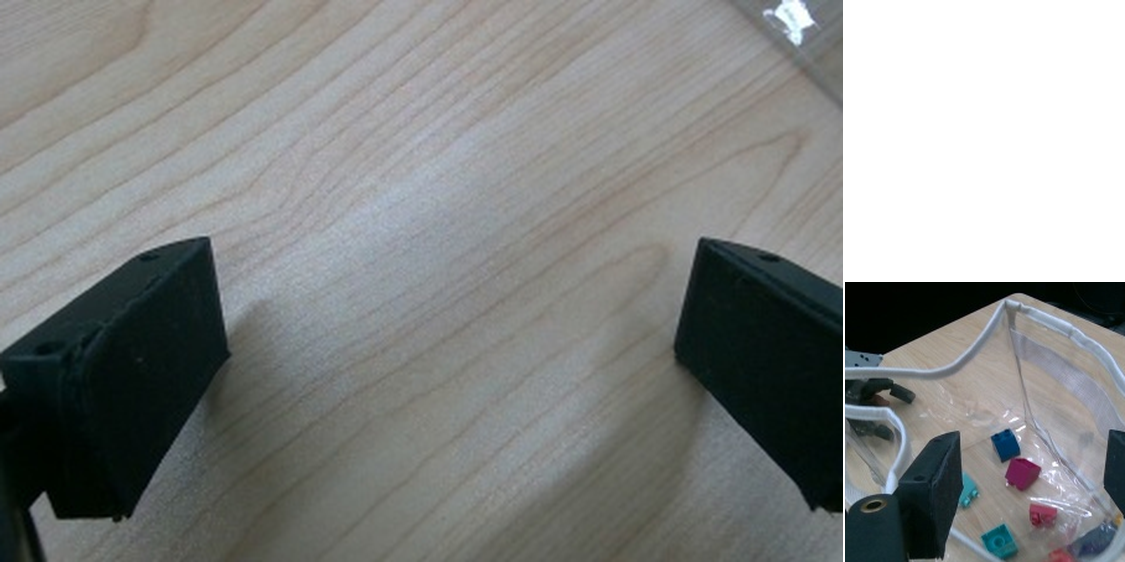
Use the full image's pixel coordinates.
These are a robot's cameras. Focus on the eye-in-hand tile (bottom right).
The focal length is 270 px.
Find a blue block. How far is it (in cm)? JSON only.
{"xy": [1005, 444], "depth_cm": 38.0}
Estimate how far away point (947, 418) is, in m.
0.455
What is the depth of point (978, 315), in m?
0.675
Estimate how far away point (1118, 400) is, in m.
0.206
